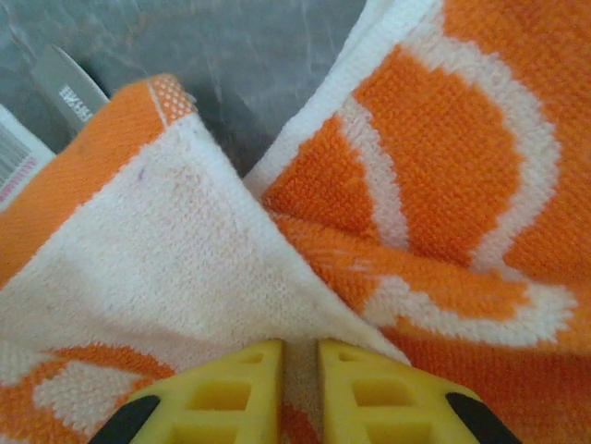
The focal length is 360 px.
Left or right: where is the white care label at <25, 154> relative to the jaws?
left
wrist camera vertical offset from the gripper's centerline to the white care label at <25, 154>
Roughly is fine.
up by 44 mm
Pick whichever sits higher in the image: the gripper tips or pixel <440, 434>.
the gripper tips
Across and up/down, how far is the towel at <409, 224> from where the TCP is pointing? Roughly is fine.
right by 23 mm, then up by 38 mm
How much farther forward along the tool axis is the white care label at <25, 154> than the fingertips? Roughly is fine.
32 mm
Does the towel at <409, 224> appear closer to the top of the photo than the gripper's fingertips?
yes
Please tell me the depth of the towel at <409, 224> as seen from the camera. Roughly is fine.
77 mm
